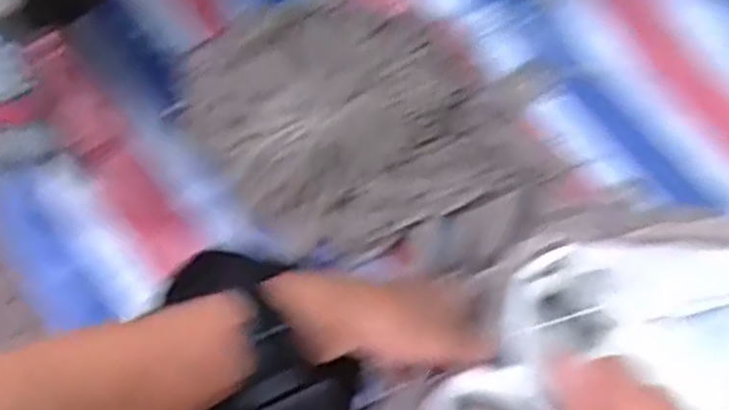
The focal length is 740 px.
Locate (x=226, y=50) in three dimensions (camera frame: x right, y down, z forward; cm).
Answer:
(-16.6, -18.7, 90.0)

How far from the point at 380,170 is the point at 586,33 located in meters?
0.343

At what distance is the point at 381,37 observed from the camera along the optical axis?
0.866 metres

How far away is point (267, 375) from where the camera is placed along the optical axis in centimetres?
38.8

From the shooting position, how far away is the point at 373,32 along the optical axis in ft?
2.851

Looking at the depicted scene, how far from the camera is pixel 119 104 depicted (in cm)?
94.7

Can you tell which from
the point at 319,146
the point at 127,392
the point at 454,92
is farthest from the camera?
the point at 454,92

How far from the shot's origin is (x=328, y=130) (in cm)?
75.8

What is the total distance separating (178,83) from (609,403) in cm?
71.7

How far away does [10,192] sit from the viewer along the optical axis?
2.757 feet

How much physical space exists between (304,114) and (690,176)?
0.484m

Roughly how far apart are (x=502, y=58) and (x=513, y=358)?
1.937 feet

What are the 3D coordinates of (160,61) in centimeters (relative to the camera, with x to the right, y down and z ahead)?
(-26.3, -18.5, 96.7)

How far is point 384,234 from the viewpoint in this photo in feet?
2.733

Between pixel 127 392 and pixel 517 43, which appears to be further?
pixel 517 43

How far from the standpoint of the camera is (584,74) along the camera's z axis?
3.044 ft

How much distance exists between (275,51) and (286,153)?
0.460 feet

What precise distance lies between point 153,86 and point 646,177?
25.04 inches

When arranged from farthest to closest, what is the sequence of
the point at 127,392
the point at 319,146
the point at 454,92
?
the point at 454,92 > the point at 319,146 > the point at 127,392

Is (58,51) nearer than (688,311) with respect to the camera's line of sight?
No

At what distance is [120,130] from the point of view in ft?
3.065

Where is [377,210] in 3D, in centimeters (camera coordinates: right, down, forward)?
(1.4, 0.6, 81.8)
